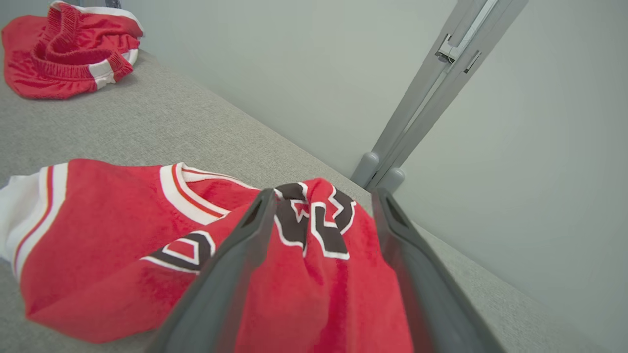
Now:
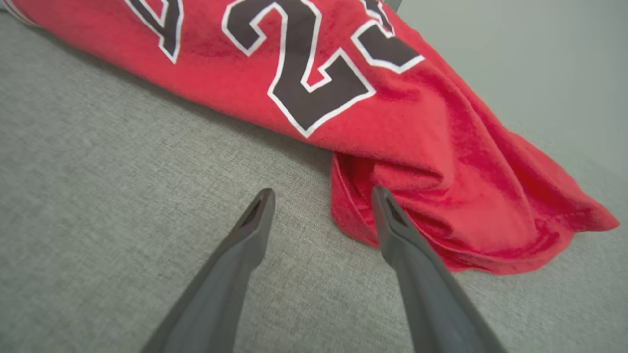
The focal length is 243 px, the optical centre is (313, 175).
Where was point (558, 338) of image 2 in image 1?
out of view
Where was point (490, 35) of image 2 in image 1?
[489, 186]
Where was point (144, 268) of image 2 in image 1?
out of view
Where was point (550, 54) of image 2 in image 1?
[547, 211]
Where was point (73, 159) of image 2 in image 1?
out of view
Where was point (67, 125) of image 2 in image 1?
out of view
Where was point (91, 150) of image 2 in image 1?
out of view
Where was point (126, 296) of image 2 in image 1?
out of view
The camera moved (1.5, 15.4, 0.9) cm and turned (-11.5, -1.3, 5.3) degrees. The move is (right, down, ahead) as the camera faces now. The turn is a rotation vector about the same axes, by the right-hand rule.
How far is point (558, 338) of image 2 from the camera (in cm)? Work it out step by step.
In image 1: out of view, so can't triangulate
Estimated depth ~ 12.5 cm
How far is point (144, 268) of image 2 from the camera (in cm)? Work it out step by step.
In image 1: out of view, so can't triangulate
Estimated depth ~ 9.8 cm
